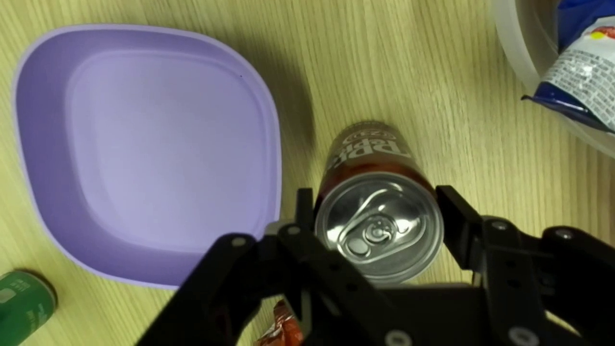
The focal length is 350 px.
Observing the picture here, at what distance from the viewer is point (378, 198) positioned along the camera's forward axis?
0.484 ft

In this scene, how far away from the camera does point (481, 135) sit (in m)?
0.233

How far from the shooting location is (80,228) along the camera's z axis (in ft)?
0.915

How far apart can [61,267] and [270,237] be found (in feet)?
0.943

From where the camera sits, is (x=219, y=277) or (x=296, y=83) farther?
(x=296, y=83)

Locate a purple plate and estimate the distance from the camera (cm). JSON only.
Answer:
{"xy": [167, 144], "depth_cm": 26.0}

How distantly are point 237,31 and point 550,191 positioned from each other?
0.776ft

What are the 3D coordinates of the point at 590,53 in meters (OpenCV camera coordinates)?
(0.100, -0.042, 0.126)

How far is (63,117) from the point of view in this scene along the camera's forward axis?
25.9 cm

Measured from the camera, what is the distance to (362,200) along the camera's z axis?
14.9 cm

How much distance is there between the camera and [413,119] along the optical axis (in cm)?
23.5

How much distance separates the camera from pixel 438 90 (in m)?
0.227

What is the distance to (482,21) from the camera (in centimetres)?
21.2

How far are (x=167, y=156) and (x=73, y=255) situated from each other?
0.345 feet

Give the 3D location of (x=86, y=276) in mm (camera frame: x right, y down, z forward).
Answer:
(-199, 95, 311)

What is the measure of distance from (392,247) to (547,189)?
15.4 cm

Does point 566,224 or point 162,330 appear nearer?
point 162,330

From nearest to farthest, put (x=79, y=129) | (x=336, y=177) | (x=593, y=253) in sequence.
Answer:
(x=593, y=253) < (x=336, y=177) < (x=79, y=129)
